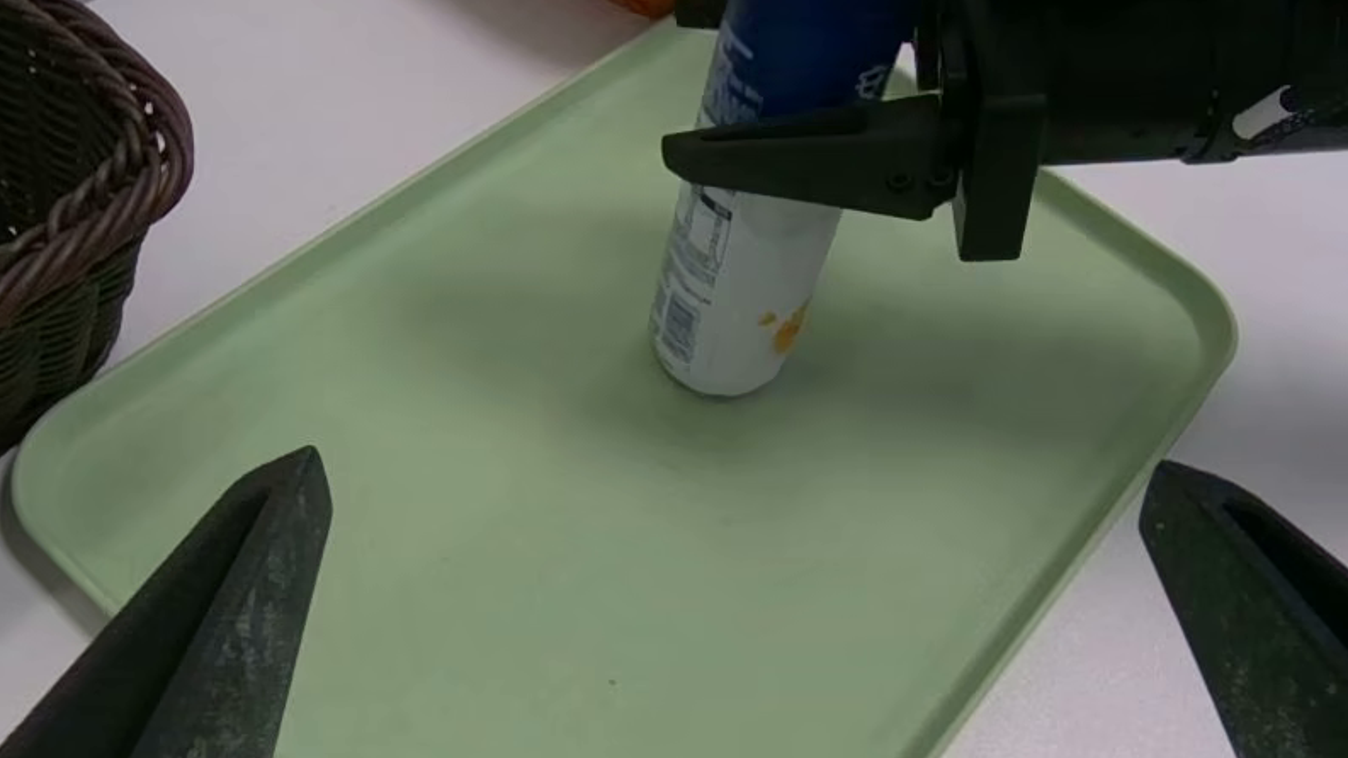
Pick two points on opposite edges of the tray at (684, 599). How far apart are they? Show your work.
Real size ≈ 27.2 cm
Edge pixels: (397, 190), (945, 738)
Apparent size = √((945 - 397)² + (738 - 190)²) = 775 px
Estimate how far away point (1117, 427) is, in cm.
40.7
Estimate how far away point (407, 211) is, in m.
0.41
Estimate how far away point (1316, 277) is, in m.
0.47
